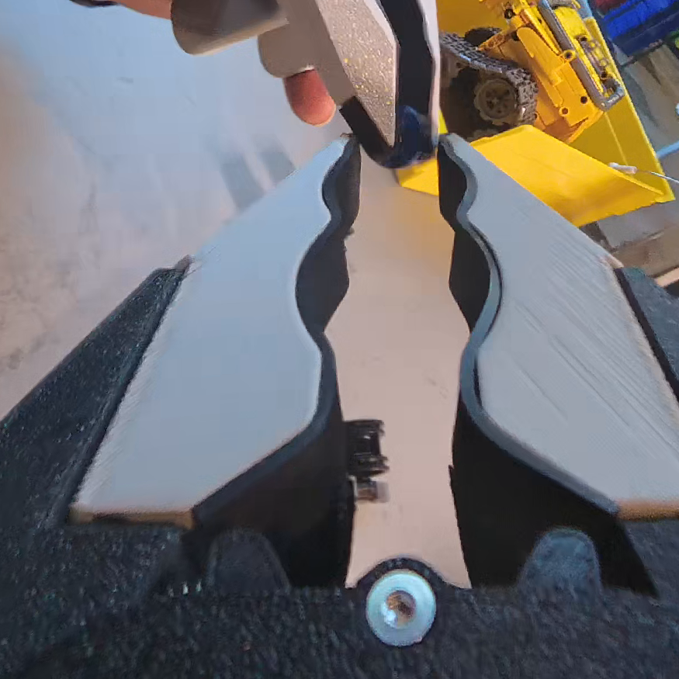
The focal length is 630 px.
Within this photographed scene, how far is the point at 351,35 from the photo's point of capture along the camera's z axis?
0.417 feet

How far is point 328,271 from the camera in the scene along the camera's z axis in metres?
0.102

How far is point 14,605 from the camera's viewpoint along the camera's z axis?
0.065 metres

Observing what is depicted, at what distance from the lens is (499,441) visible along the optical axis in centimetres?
7.2

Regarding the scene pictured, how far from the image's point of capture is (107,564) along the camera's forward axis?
0.067 metres

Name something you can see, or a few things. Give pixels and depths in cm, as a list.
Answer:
- tracked yellow model (534,56): 39.4 cm
